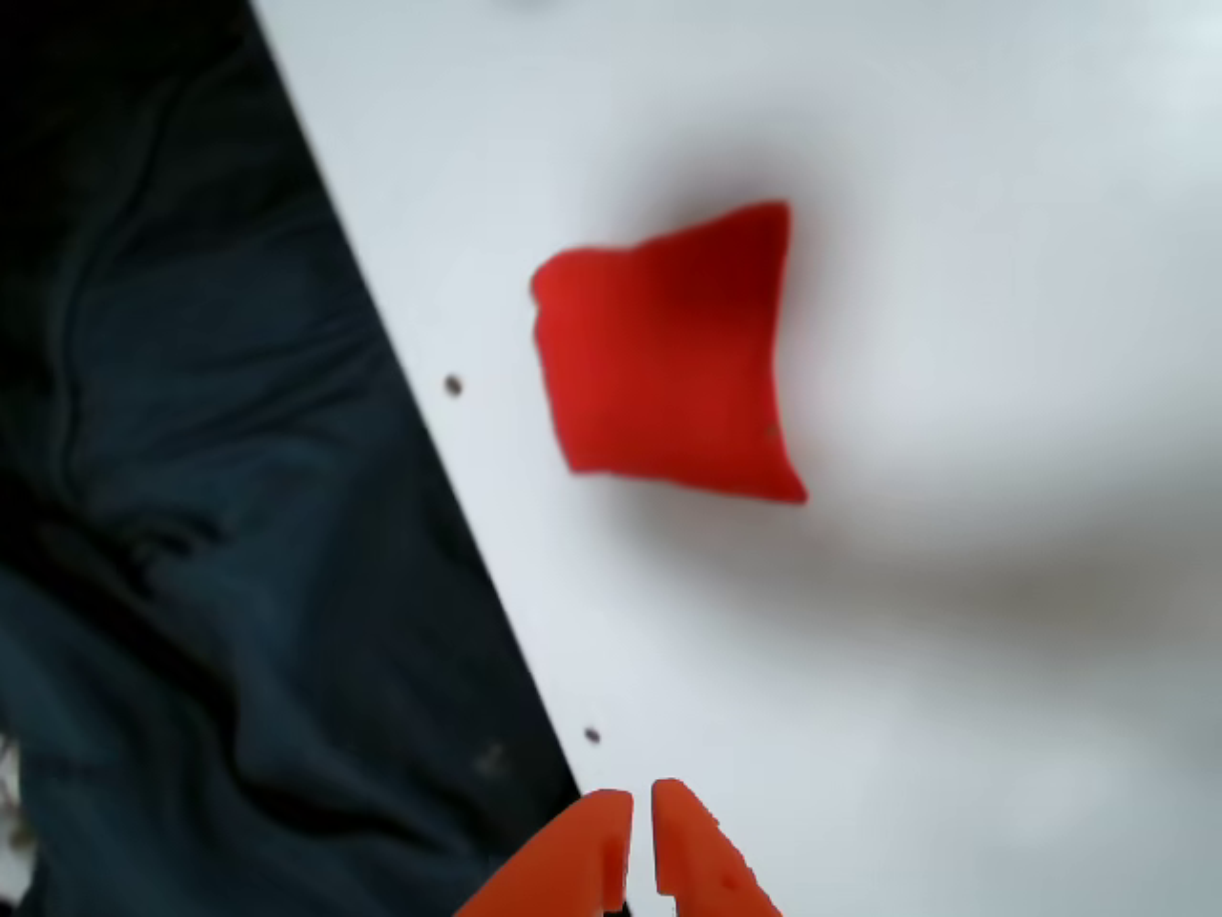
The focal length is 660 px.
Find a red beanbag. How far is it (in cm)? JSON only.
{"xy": [697, 314], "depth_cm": 19.0}
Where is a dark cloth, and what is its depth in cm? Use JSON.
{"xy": [270, 702], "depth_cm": 36.1}
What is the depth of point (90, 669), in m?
0.412
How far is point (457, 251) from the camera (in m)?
0.220
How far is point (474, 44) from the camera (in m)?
0.190
